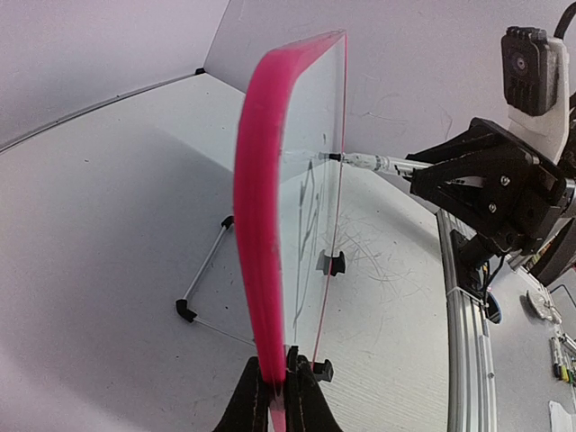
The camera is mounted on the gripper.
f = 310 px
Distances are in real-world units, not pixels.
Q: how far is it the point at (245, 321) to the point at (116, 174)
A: 26 cm
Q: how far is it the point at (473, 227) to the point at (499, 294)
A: 60 cm
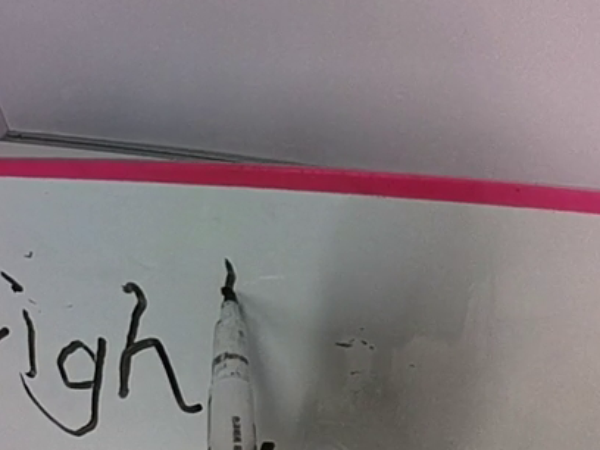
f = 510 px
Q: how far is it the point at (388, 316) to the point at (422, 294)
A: 1 cm
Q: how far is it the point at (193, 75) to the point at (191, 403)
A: 50 cm
